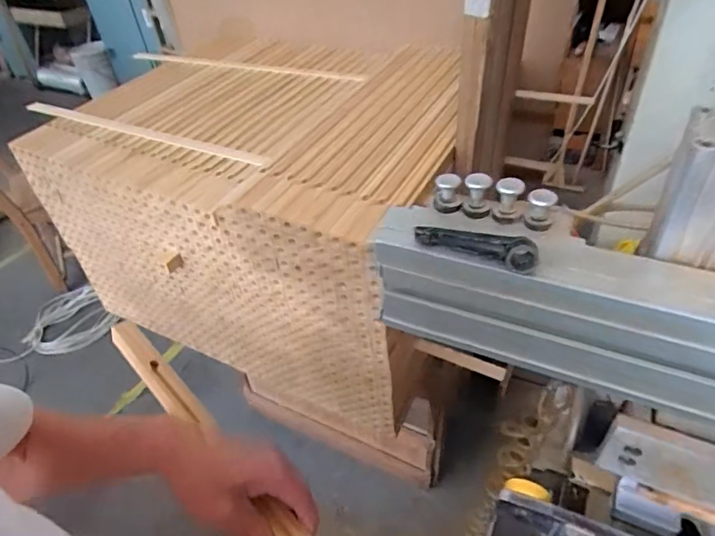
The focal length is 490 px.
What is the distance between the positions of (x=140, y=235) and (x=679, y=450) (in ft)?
2.83

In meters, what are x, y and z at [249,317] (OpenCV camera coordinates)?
(-0.198, 0.090, 0.905)

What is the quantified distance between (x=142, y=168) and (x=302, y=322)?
0.40 meters

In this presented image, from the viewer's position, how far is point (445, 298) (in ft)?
1.33

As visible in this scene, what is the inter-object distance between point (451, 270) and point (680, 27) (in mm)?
408

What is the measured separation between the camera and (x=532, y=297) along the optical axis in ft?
1.17

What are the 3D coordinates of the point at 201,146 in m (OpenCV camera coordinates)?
(-0.279, -0.218, 0.884)

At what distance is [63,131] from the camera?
3.339 feet

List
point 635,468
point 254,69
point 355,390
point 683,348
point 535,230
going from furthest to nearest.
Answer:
point 254,69
point 355,390
point 635,468
point 535,230
point 683,348

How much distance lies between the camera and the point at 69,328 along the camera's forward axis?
2.32 meters

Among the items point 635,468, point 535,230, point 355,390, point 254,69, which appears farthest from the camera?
point 254,69

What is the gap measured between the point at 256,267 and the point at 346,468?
1.01 m

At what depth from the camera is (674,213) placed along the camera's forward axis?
334 mm

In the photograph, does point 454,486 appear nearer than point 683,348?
No

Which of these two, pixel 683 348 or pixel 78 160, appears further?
pixel 78 160

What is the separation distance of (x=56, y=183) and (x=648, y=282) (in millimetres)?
1035

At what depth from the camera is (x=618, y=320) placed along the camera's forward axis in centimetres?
33.5

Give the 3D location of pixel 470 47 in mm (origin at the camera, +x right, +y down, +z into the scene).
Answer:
(158, -309, 692)

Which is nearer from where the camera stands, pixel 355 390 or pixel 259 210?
pixel 259 210

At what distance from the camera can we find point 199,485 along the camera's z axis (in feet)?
1.32

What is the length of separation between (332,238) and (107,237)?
0.62 meters

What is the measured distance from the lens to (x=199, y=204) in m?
0.73

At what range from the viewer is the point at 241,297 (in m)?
0.86
